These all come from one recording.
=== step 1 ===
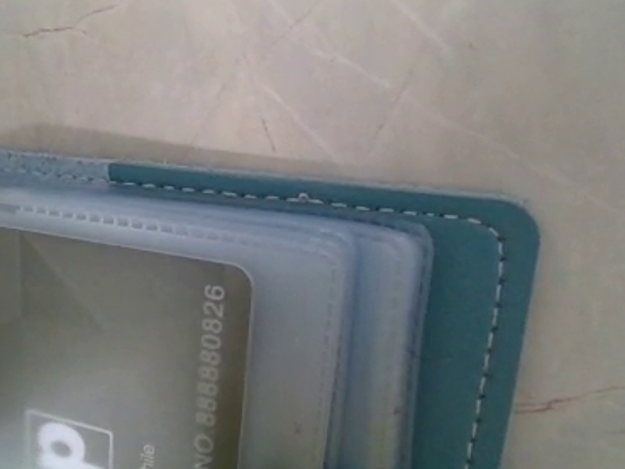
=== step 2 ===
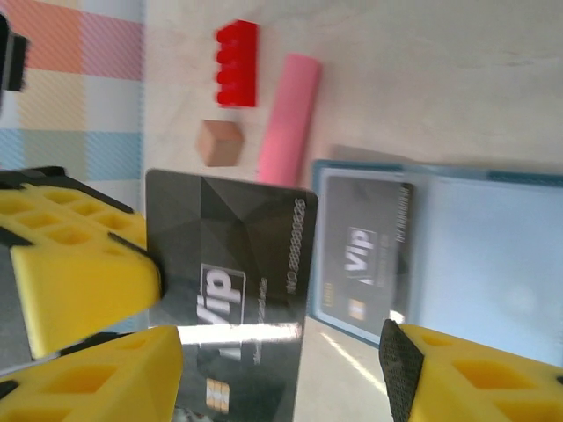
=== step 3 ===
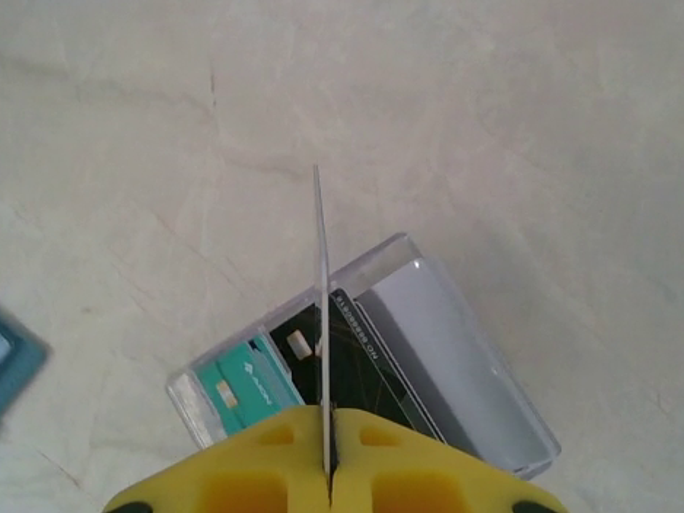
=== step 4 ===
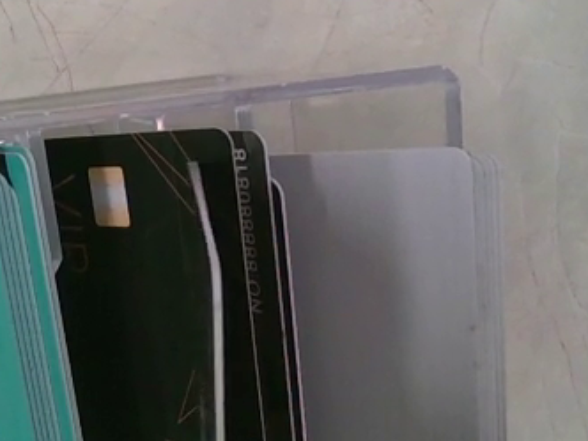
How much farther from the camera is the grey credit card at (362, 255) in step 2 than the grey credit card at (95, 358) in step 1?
10.1 cm.

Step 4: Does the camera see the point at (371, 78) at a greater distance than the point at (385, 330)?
Yes.

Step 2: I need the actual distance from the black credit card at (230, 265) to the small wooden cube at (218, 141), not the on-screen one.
~20.4 cm.

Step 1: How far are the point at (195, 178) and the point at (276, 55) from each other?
~2.0 cm.

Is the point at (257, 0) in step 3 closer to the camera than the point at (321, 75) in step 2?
No.

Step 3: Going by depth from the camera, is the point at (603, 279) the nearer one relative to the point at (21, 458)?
No.

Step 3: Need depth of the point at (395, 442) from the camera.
~7.9 cm.

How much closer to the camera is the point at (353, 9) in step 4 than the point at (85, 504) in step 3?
8.0 cm.

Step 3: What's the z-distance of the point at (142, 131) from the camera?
~28.4 cm.

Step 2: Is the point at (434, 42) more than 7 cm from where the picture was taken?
Yes.

